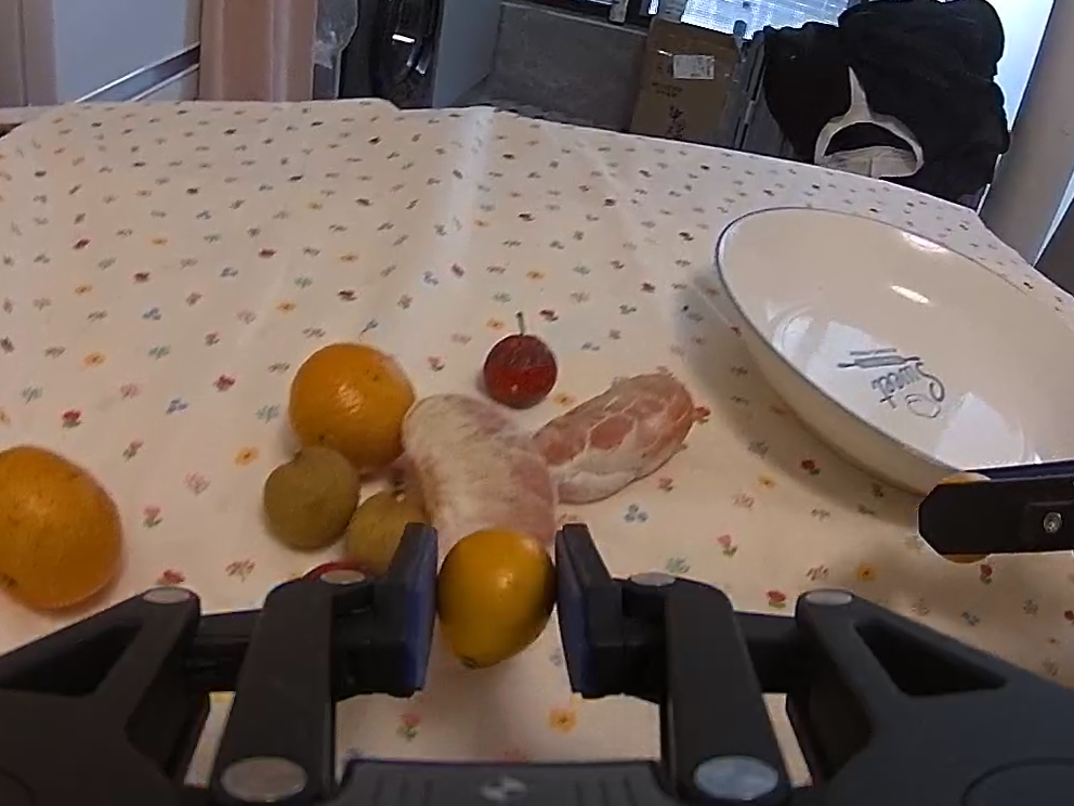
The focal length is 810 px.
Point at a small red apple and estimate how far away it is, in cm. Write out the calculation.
Location: (518, 374)
Endpoints: (494, 346), (548, 392)
Span in pixels = sqrt((548 - 494)^2 + (392 - 346)^2) = 71 px
Actual span ≈ 2.5 cm
Distance from the camera = focal length * actual span / span in pixels = 810 * 2.5 / 71 = 28.5 cm
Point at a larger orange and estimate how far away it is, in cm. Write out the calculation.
Location: (349, 403)
Endpoints: (294, 376), (400, 425)
Span in pixels = sqrt((400 - 294)^2 + (425 - 376)^2) = 117 px
Actual span ≈ 3.5 cm
Distance from the camera = focal length * actual span / span in pixels = 810 * 3.5 / 117 = 24.2 cm
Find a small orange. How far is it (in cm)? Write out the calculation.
Location: (499, 579)
Endpoints: (495, 529), (495, 663)
Span in pixels = 663 - 529 = 134 px
Actual span ≈ 2.3 cm
Distance from the camera = focal length * actual span / span in pixels = 810 * 2.3 / 134 = 13.9 cm
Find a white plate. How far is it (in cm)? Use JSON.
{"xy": [915, 359], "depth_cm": 35.3}
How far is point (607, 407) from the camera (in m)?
0.267
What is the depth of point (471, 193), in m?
0.421
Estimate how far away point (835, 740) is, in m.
0.073
